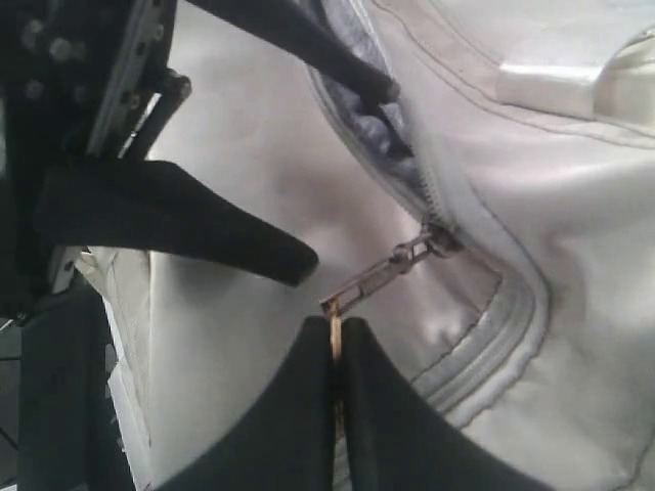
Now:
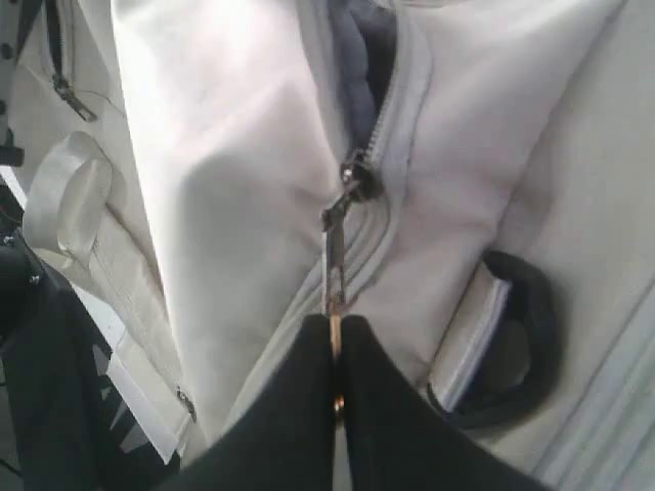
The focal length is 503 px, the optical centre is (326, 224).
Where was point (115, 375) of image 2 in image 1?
[113, 387]
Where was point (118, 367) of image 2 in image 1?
[117, 380]
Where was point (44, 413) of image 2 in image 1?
[48, 398]
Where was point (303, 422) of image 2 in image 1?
on the gripper
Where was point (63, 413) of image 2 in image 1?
[65, 403]
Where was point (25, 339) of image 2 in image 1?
[45, 322]
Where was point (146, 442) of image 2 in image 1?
hidden
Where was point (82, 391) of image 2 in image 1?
[86, 386]
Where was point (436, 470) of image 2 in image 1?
on the gripper
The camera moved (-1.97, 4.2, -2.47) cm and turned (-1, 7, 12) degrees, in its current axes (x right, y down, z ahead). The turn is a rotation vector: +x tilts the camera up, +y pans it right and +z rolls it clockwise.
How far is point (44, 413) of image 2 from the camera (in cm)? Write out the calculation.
Match in image 1: (48, 398)
Lens distortion: small
Without the rotation = (48, 398) rotated by (1, -7, -12) degrees = (10, 465)
Parallax in y = 465 - 413 = 52 px
Pixels from centre = 465 - 224 = 241 px
Depth = (focal length × move down - pixels from centre × move ahead) / parallax = (503 × 4.2 - 241 × (-2.47)) / 52 = (2112.6 - (-595.27)) / 52 = 2707.87 / 52 = 52.1 cm
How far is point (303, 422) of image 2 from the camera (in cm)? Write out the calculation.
Match in image 1: it moves with the camera, so can't triangulate
Depth by eye ≈ 7.5 cm
